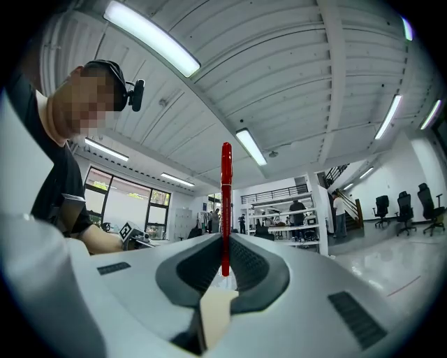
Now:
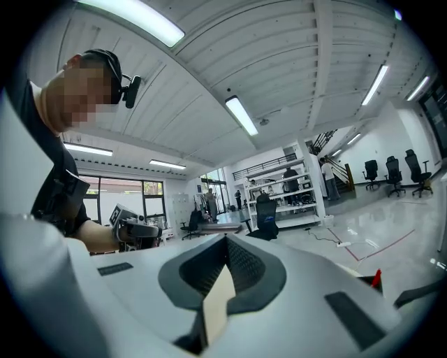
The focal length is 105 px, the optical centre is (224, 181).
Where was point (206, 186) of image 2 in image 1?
[212, 205]
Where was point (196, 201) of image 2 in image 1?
[199, 219]
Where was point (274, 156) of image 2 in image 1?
[284, 185]
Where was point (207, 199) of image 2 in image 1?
[211, 219]
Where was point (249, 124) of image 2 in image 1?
[258, 155]
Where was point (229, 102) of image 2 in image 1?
[239, 133]
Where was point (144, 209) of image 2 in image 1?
[147, 215]
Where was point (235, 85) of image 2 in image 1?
[248, 117]
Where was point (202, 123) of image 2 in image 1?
[214, 148]
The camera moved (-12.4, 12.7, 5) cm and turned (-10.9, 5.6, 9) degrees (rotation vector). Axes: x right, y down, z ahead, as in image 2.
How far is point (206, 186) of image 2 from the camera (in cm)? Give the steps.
Match in image 1: (212, 205)
Lens distortion: small
With the camera's turn undone = (212, 205) rotated by (10.9, -5.6, -9) degrees = (204, 187)
Parallax in x = 204 - 206 = -2 px, too small to triangulate
Estimated depth: about 551.3 cm
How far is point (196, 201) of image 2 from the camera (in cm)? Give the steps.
Match in image 1: (199, 219)
Lens distortion: small
With the camera's turn undone = (199, 219) rotated by (10.9, -5.6, -9) degrees = (194, 202)
Parallax in x = 194 - 196 = -2 px, too small to triangulate
Estimated depth: about 526.0 cm
